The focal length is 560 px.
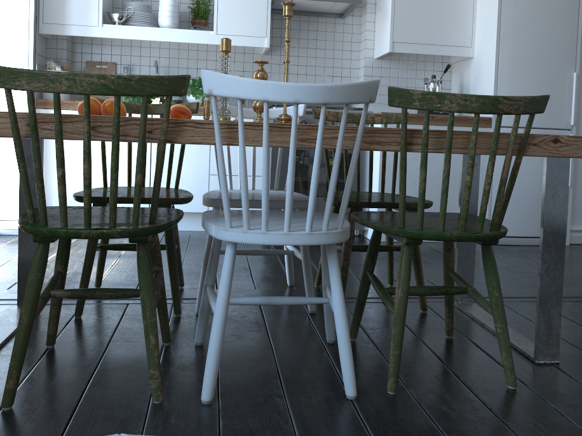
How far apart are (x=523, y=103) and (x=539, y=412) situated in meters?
0.80

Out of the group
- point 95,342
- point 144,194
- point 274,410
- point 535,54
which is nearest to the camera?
point 274,410

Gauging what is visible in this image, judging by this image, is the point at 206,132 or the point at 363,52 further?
the point at 363,52

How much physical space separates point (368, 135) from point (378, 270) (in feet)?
5.29

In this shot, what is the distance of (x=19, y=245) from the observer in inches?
83.5

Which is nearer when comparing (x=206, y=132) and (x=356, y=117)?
(x=206, y=132)

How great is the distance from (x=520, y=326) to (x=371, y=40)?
2.77 metres

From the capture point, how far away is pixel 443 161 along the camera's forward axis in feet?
12.3

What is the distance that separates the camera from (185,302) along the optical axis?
2310 mm

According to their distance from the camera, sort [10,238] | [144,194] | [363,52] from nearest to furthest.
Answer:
[144,194] → [10,238] → [363,52]

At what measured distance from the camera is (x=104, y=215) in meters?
1.59

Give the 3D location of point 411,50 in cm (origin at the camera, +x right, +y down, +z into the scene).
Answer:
(87, -121, 394)

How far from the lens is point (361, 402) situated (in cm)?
151

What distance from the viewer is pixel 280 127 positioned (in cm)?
144

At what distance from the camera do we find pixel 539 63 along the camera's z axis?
3.72m

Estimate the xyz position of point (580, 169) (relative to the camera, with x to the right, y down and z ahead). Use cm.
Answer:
(208, -35, 398)

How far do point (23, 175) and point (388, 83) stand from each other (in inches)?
135

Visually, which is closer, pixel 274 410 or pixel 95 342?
pixel 274 410

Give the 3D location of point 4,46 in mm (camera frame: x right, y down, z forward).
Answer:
(-6277, -3766, 12006)

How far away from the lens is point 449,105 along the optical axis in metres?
1.42

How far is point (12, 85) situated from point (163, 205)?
881 mm

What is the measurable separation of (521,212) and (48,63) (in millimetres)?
3406

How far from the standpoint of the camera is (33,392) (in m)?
1.50
